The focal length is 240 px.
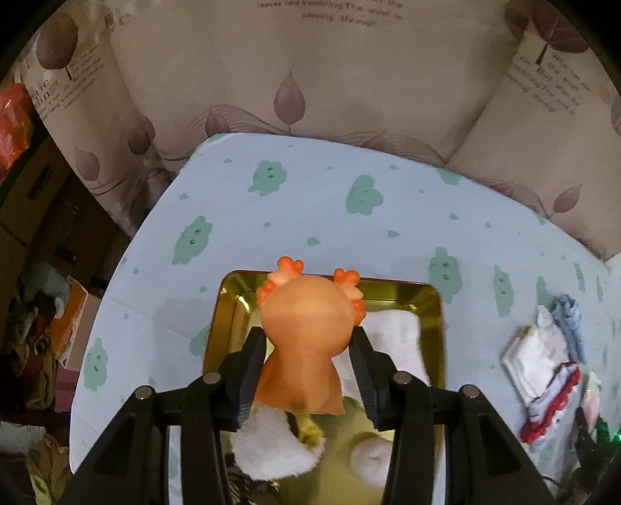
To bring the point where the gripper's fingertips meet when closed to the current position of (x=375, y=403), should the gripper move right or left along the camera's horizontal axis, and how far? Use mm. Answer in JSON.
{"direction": "right", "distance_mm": 23}

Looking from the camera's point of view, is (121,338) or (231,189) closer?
(121,338)

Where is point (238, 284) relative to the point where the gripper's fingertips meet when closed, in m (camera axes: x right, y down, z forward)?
(-0.055, -0.021, 0.056)

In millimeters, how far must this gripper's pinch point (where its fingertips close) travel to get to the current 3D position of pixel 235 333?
92

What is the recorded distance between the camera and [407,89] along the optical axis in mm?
211

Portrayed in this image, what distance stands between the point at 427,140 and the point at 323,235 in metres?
0.21

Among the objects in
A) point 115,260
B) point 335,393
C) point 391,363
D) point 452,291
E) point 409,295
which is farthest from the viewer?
point 115,260

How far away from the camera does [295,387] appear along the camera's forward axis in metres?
0.10

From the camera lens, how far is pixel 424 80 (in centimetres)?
18.9

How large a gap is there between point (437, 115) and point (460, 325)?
10.11 inches

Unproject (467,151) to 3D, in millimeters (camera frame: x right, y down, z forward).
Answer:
(229, -165, 252)

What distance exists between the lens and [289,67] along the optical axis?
0.23m

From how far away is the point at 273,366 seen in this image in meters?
0.11

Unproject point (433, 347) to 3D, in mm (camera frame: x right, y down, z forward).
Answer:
(99, 62, 159)

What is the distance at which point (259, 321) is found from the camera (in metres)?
0.21

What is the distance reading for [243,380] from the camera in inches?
2.95

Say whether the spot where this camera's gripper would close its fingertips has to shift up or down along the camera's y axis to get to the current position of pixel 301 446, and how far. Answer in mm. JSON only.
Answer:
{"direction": "down", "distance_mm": 82}

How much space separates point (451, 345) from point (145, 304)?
0.32 m

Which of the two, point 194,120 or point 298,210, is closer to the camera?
point 298,210

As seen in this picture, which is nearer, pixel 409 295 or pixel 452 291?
pixel 409 295

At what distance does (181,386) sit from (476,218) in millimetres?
399

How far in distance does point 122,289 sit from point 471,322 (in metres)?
0.40

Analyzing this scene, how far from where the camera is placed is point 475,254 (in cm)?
23.8

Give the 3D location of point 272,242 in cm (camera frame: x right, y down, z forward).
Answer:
(-3.6, -2.7, 25.1)

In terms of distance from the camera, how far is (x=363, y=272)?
0.23 metres

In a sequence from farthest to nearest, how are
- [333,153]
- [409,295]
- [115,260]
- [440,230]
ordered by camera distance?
[115,260] > [333,153] > [440,230] > [409,295]

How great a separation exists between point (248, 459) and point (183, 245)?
22.9 centimetres
